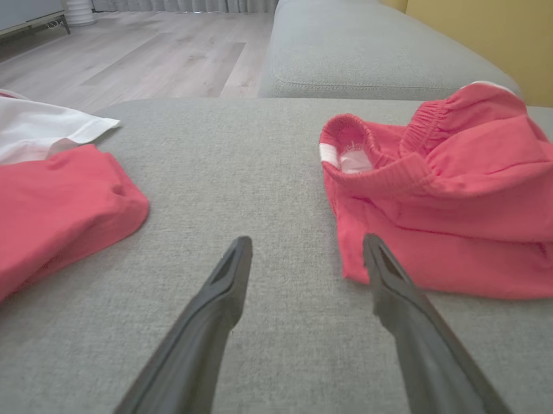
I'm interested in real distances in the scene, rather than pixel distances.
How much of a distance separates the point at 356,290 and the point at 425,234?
5.0cm

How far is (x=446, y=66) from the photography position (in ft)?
1.799

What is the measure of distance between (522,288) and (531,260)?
19 mm

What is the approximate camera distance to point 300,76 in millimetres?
545

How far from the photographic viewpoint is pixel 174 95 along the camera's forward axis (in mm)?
1362

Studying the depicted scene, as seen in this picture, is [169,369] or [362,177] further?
[362,177]

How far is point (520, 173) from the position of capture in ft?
0.408

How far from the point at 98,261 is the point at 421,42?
0.798 meters

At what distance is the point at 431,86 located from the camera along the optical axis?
1.697 ft

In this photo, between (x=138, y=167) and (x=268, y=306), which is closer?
(x=268, y=306)

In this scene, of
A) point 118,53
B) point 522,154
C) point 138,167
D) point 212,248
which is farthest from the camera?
point 118,53

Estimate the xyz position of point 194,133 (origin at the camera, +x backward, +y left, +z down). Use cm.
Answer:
(-29.8, 8.1, -7.5)

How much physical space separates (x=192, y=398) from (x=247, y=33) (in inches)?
107.47

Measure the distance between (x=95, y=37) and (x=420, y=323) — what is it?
2.994 metres

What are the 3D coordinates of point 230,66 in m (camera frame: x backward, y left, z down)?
(-1.702, 0.262, -0.821)

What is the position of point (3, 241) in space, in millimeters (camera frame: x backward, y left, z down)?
(-168, 155, 20)

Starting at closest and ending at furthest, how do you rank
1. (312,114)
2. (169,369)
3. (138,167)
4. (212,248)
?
(169,369) < (212,248) < (138,167) < (312,114)

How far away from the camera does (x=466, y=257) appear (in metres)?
0.141

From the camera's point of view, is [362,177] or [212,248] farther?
[212,248]

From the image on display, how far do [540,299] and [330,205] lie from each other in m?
0.136

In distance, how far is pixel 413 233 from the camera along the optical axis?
0.153m

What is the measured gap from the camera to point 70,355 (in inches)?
5.56

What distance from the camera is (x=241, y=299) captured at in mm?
86
